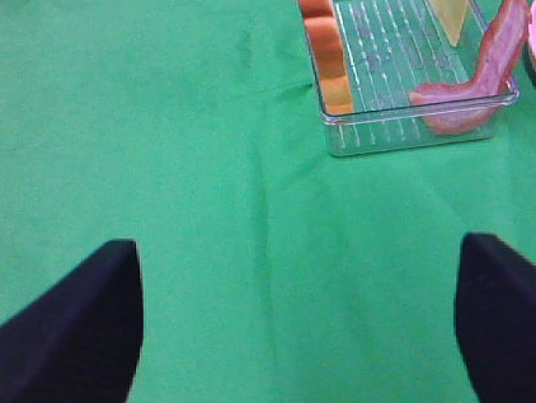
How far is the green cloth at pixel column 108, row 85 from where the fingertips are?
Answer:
roughly 41.4 cm
